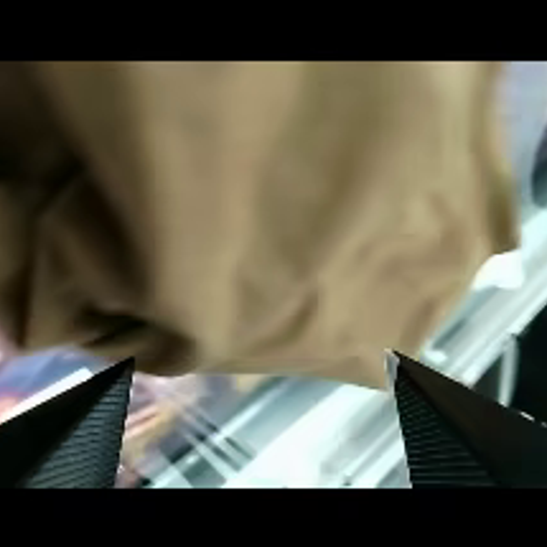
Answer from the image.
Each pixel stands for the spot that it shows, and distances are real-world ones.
(1) Please give distance of the point at (543, 235) from the point at (494, 380).
Solution: approx. 163 mm
(2) Please give distance of the point at (360, 395) from the point at (540, 268).
Solution: approx. 325 mm
(3) Please give distance of the point at (525, 153) from the point at (199, 403).
Solution: approx. 408 mm
